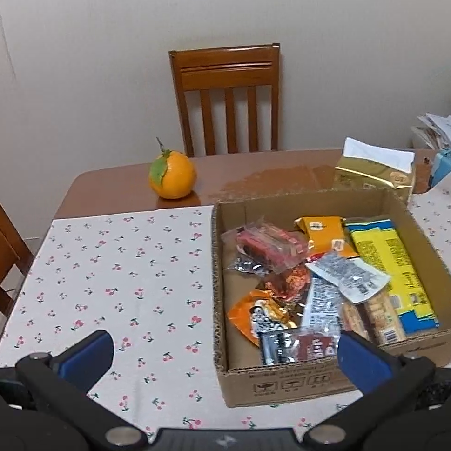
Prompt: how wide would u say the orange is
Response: 0.077 m

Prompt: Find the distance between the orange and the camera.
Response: 0.543 m

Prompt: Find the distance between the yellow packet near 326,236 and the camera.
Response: 0.429 m

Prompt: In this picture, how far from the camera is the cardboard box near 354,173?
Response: 0.515 m

